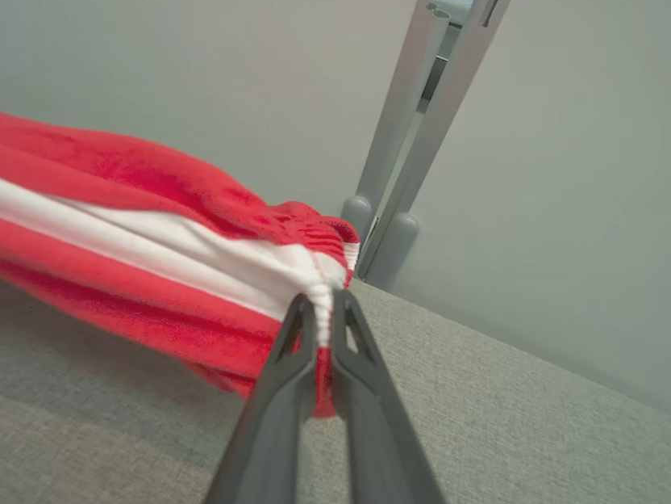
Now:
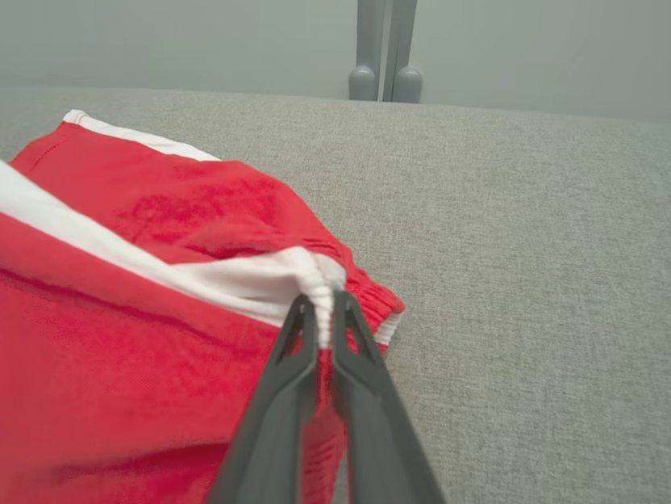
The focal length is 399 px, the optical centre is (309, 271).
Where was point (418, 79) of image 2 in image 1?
[415, 229]
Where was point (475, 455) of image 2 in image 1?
out of view
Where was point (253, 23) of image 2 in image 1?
[260, 118]
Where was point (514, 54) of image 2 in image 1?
[520, 241]
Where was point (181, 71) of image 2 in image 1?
[175, 135]
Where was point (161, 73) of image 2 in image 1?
[154, 129]
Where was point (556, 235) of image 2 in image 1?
out of view
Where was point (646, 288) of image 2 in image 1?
out of view
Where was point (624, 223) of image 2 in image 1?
out of view
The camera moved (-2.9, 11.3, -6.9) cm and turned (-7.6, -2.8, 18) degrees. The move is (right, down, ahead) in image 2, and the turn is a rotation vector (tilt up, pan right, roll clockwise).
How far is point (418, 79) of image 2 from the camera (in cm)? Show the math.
Same point in image 1: (415, 229)
Lens distortion: small
Without the rotation = (415, 229) rotated by (7.6, 2.8, -18) degrees = (412, 139)
Shift in y = 139 - 79 = 60 px
Pixels from centre = 139 - 271 = -132 px
Depth = (focal length × move down - pixels from centre × move ahead) / shift = (399 × 11.3 - (-132) × (-6.9)) / 60 = (4508.7 - 910.8) / 60 = 3597.9 / 60 = 60.0 cm
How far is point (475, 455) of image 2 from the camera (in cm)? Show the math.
Same point in image 1: out of view, so can't triangulate
Depth ≈ 16.3 cm
